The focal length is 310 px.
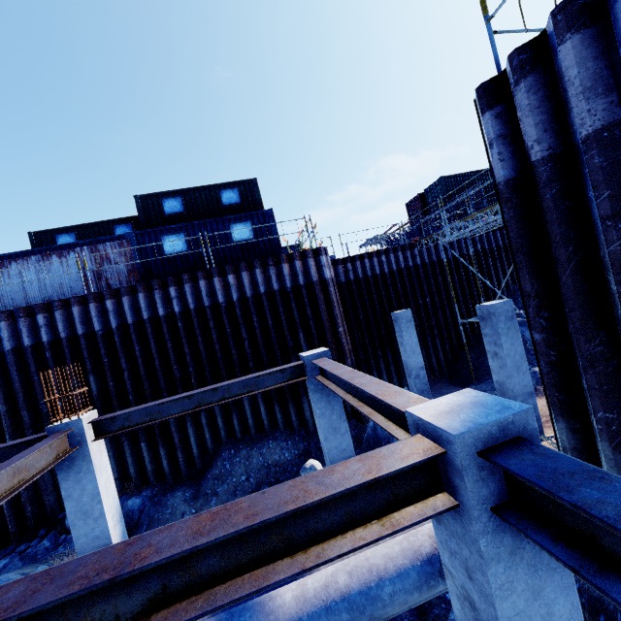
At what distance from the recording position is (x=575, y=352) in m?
3.64

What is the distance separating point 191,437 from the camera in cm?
1058

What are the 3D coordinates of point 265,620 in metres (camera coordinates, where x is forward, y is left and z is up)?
(3.68, 0.53, -3.67)

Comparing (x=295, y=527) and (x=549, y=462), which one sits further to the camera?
(x=295, y=527)

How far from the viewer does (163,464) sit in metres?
10.4

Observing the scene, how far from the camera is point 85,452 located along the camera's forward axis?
5.86m

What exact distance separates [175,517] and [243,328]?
581cm

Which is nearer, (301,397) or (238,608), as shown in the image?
(238,608)

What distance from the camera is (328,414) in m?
6.85

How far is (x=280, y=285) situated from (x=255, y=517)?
10041 mm

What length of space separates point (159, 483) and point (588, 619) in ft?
35.3

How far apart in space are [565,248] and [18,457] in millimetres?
7766

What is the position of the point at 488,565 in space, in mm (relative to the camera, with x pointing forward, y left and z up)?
(1918, -1100, -1573)

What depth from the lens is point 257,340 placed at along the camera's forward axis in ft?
36.8

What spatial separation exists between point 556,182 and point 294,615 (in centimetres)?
577

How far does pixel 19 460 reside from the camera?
443 centimetres

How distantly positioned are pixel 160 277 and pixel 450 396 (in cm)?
1295

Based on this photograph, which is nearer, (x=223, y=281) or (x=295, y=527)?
(x=295, y=527)

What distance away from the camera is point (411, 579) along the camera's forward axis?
392 centimetres

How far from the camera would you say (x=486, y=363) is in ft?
53.0

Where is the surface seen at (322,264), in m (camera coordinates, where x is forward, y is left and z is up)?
(11.82, -0.46, 1.75)

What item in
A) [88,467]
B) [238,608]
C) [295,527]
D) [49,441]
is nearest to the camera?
[295,527]

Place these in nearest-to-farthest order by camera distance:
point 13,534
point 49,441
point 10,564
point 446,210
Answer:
point 49,441
point 10,564
point 13,534
point 446,210
